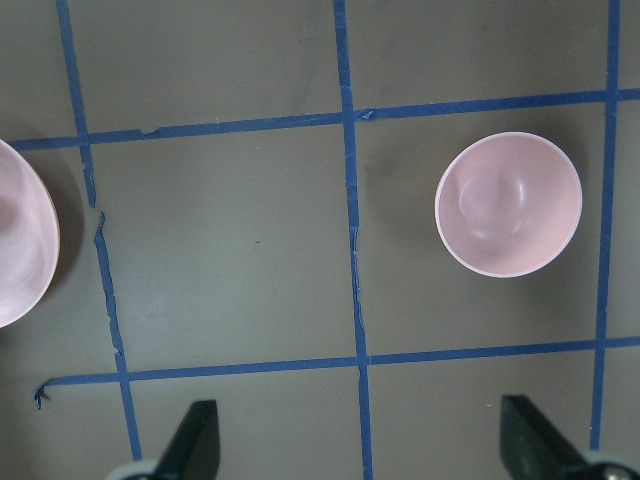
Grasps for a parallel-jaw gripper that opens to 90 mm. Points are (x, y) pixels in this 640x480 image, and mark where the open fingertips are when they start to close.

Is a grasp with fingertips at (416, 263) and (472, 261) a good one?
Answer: No

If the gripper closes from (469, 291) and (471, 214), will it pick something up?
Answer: Yes

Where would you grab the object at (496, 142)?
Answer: [[486, 188], [585, 196]]

